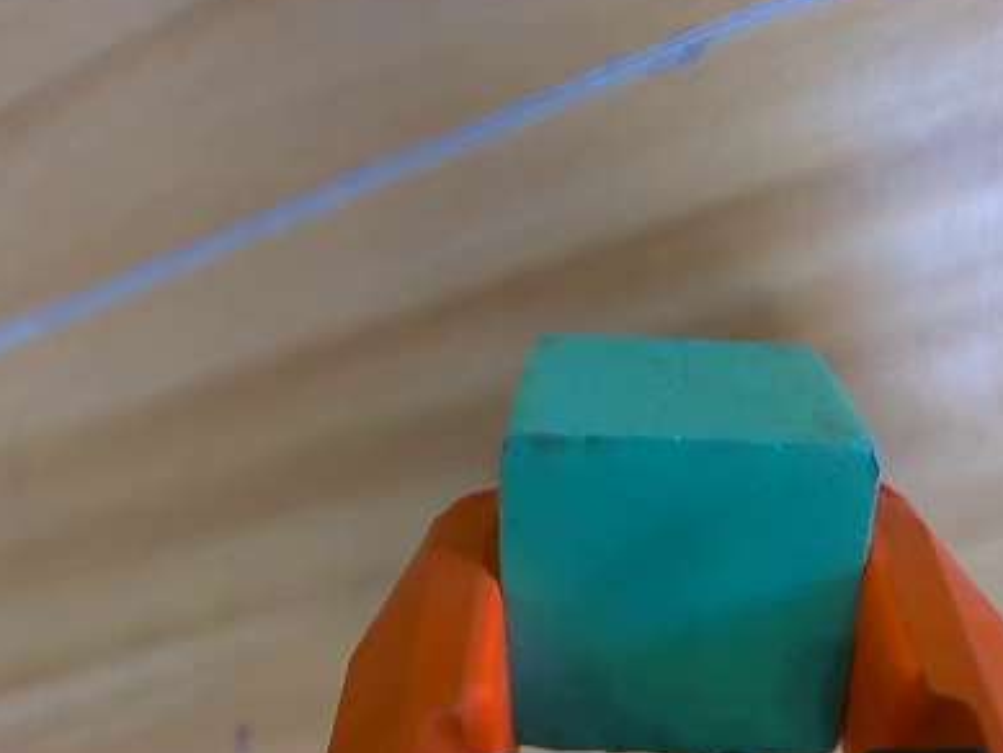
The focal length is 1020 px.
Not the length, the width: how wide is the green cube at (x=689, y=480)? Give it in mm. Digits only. 40
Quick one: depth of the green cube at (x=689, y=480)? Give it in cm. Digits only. 10.8
